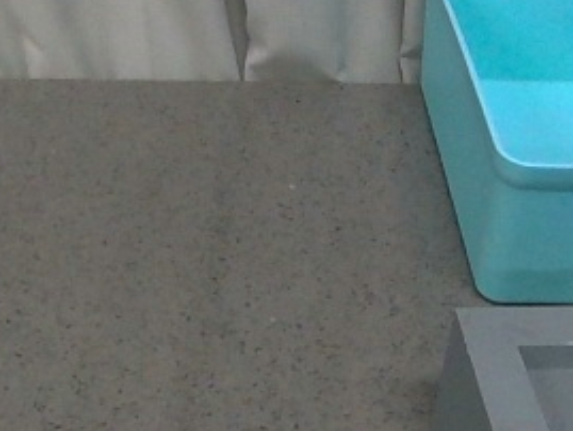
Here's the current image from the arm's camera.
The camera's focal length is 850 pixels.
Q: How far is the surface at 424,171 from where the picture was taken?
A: Close to 55.6 cm.
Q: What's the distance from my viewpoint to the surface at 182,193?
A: The camera is 53.1 cm from the surface at 182,193.
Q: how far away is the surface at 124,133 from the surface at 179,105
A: About 5.0 cm, straight-line.
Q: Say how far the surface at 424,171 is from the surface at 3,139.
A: Around 28.2 cm.
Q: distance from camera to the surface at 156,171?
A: Roughly 54.5 cm from the viewpoint.
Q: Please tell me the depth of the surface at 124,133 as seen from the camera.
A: Approximately 57.7 cm.
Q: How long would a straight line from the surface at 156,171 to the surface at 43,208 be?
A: My estimate is 7.5 cm.
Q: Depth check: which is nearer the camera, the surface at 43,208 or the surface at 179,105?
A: The surface at 43,208, by the look of it.
